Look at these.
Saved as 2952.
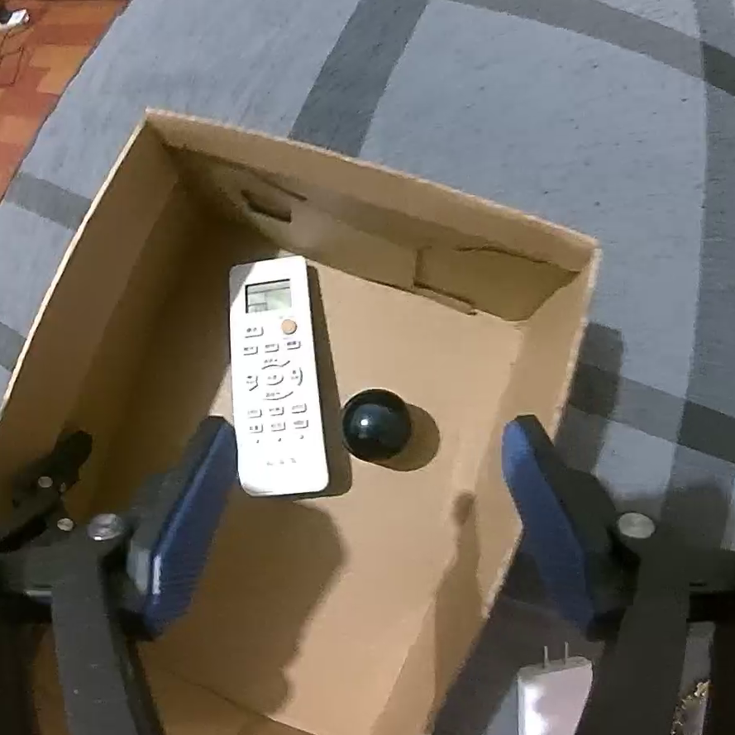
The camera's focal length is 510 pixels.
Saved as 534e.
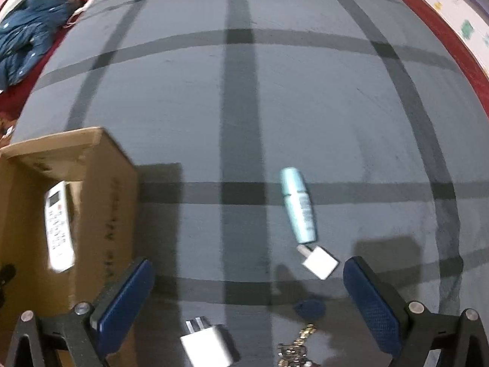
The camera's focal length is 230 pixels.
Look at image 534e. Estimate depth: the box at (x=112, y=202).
I'd estimate 209 mm.
